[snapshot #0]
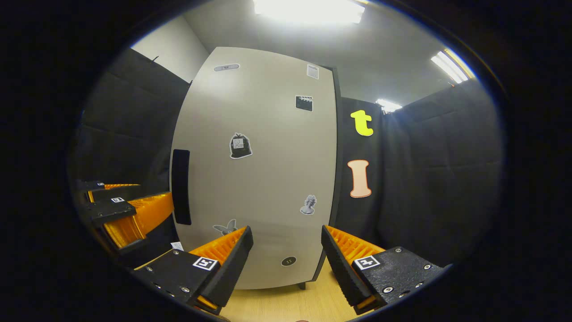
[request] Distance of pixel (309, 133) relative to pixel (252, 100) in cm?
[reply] 14.2
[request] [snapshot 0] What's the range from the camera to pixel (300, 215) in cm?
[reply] 28.3
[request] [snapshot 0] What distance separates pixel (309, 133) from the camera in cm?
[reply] 29.7
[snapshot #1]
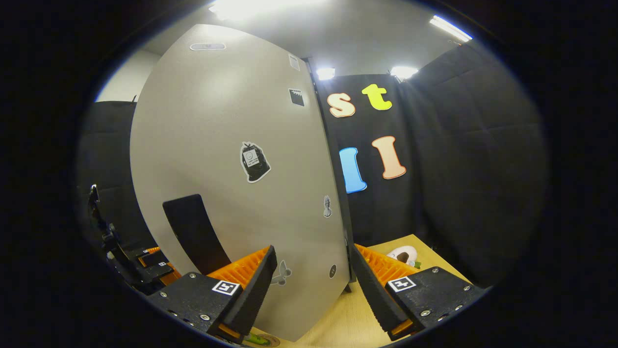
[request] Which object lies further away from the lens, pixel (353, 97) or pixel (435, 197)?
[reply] pixel (353, 97)
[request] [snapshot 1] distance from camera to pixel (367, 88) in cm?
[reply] 101.7
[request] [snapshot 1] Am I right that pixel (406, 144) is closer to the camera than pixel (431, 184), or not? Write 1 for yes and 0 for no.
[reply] 0
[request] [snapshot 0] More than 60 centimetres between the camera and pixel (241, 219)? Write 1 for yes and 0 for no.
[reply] 0
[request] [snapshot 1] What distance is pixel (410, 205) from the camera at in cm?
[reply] 85.0
